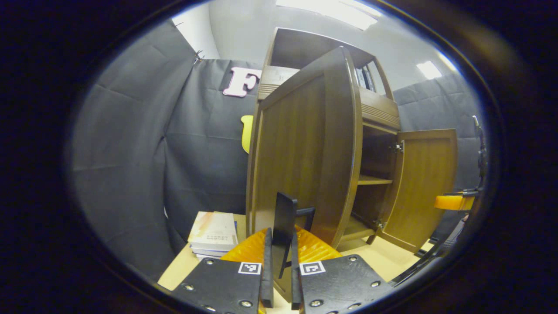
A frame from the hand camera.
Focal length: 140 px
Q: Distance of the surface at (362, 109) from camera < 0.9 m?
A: Yes.
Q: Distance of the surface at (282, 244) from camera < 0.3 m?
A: Yes.
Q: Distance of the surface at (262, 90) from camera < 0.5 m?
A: Yes.
